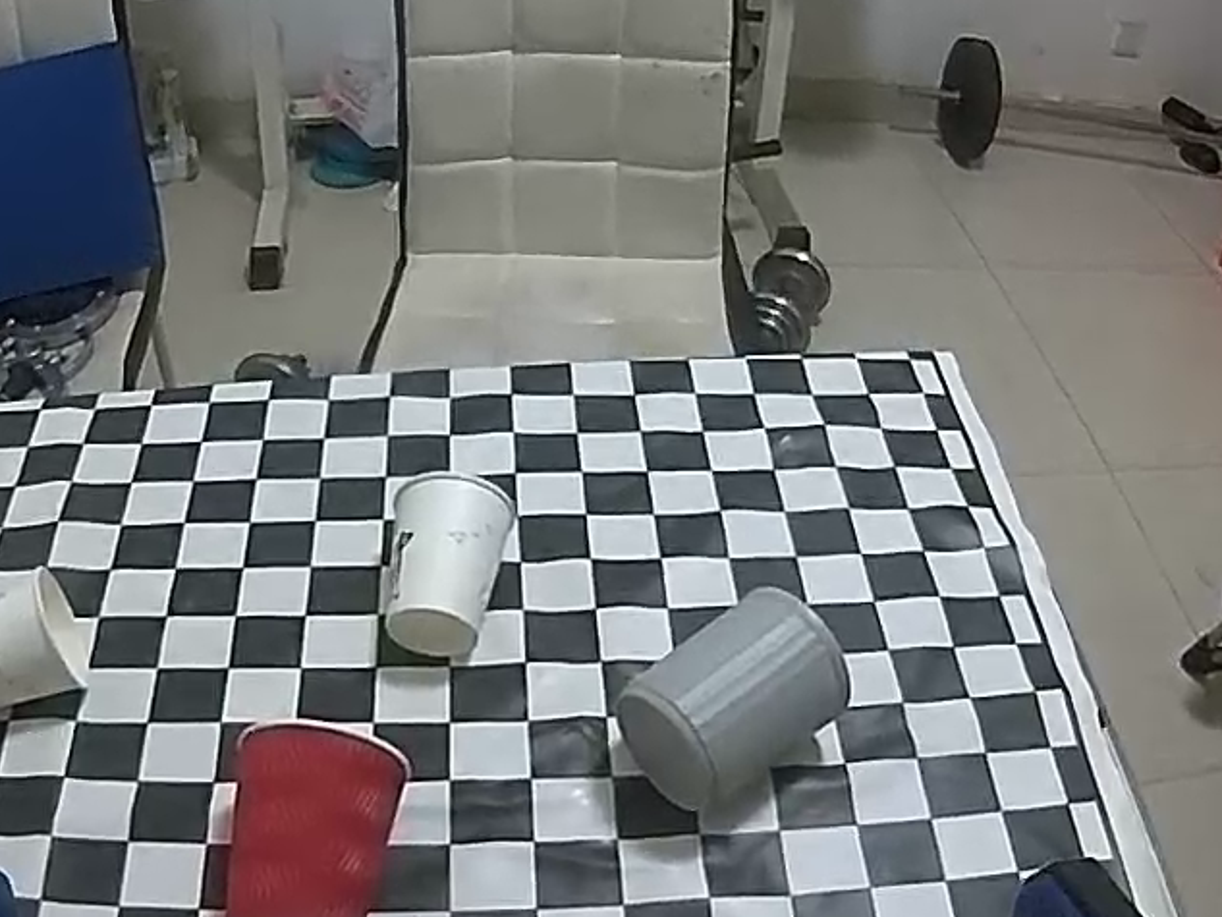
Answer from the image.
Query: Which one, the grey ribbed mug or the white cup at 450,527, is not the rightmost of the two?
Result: the white cup
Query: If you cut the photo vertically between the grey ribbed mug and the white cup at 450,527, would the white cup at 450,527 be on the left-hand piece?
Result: yes
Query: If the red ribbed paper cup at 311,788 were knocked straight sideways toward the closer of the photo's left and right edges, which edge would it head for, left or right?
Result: left
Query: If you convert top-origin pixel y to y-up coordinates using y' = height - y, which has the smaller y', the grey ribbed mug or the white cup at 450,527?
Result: the grey ribbed mug
